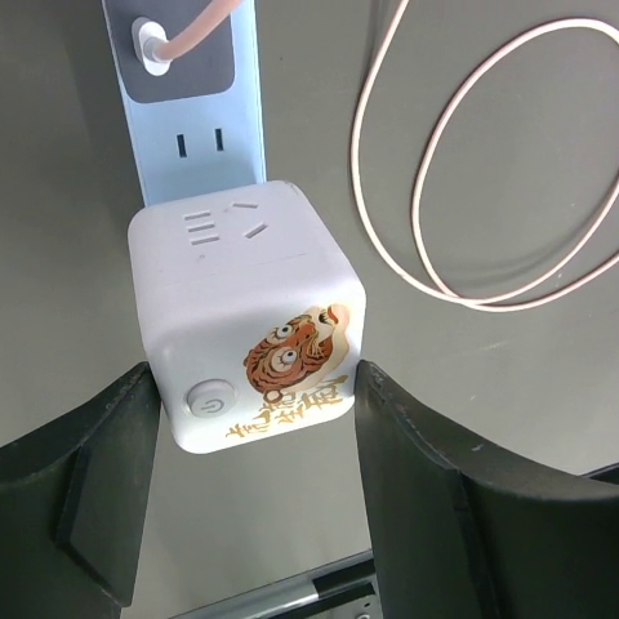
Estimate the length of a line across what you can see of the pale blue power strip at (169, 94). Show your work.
Actual span ~ 4.4 cm
Edge pixels: (122, 103), (258, 78)
Span in pixels = sqrt((258 - 122)**2 + (103 - 78)**2) = 138 px
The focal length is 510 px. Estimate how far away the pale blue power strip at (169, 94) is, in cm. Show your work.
Distance = focal length * actual span / span in pixels = 510 * 4.4 / 138 = 16.3 cm
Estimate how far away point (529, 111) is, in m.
0.225
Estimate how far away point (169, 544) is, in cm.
32.6
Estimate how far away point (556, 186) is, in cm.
25.3
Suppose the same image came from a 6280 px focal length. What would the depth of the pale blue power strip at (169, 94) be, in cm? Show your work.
Distance = focal length * actual span / span in pixels = 6280 * 4.4 / 138 = 200.2 cm
